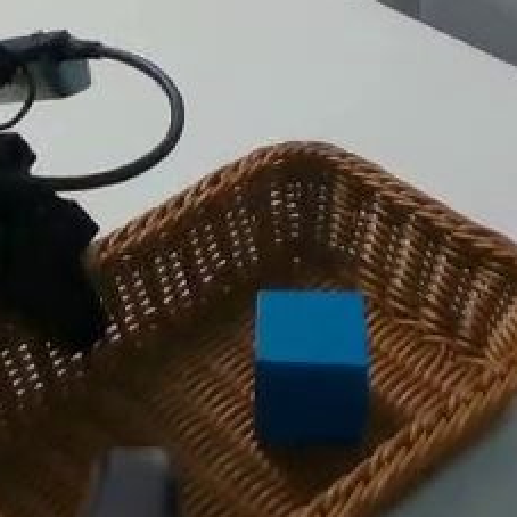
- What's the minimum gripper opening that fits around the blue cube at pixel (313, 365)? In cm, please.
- 5.0 cm
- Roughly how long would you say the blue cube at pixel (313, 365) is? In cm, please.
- 7.2 cm
